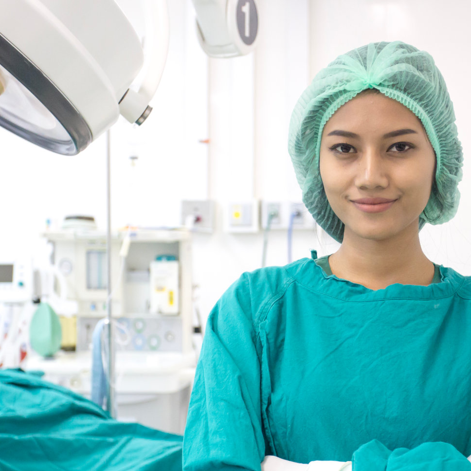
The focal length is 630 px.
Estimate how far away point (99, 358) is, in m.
1.988
